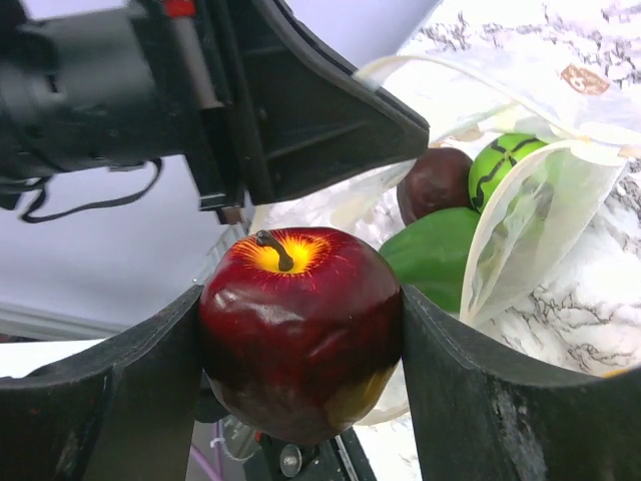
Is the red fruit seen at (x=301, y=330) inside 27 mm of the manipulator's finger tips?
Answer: nope
